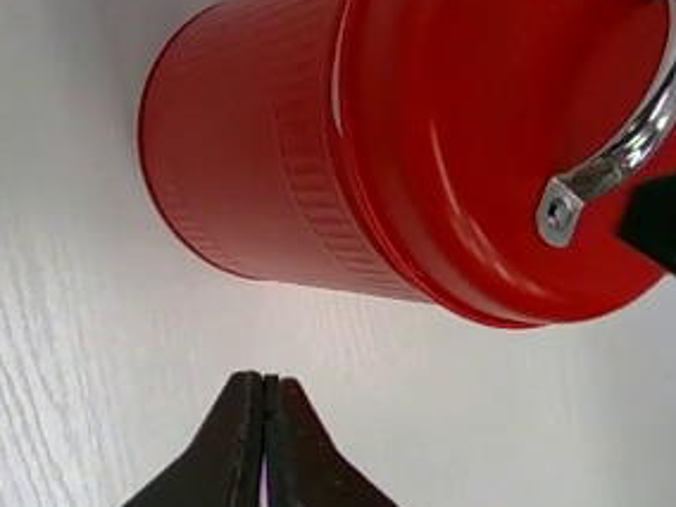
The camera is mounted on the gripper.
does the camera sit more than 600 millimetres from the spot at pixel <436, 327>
Nope.
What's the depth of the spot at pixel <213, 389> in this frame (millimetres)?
339
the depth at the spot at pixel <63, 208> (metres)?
0.308
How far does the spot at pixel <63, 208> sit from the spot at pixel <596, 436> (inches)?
10.6
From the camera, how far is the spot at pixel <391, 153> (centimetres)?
19.4
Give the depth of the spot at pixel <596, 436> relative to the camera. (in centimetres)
43.9
